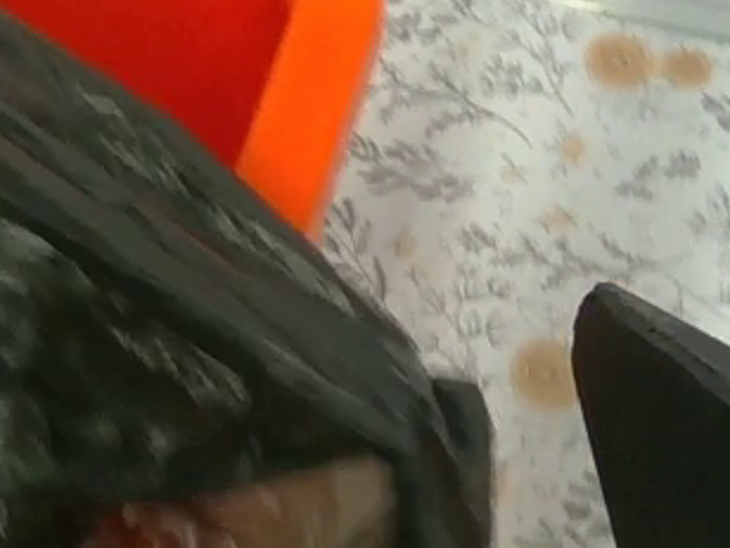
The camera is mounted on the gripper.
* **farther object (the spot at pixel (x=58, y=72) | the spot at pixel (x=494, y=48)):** spot at pixel (x=494, y=48)
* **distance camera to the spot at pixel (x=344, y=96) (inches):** 8.3
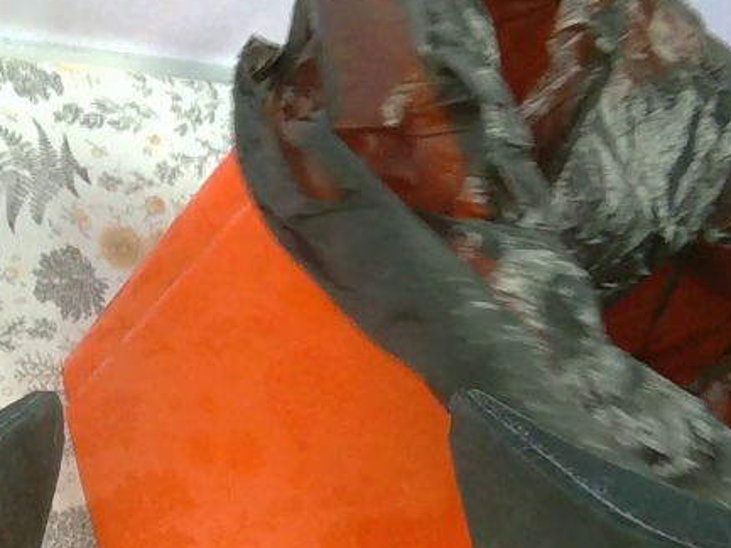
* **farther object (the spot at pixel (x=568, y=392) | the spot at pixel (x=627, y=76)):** spot at pixel (x=627, y=76)
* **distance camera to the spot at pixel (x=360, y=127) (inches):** 8.4
